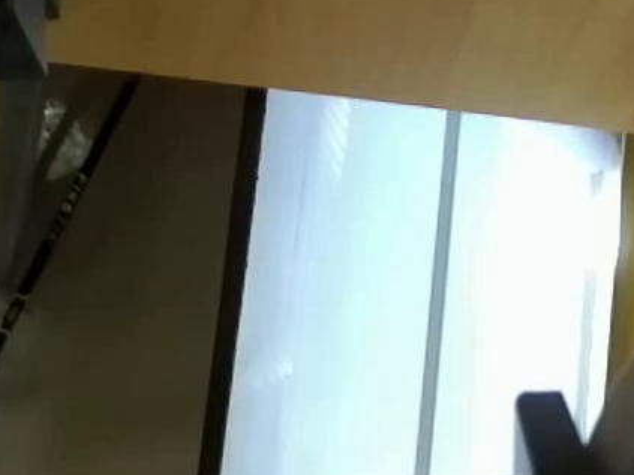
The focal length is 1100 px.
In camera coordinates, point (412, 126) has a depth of 156 cm.
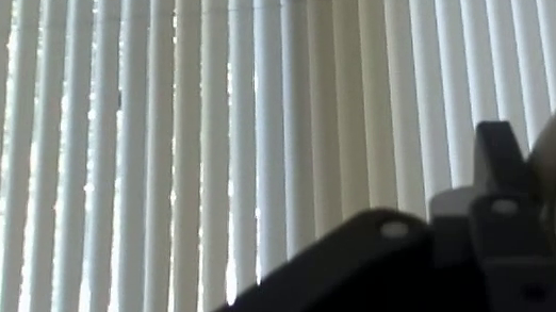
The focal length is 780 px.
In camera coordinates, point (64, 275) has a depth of 64 cm.
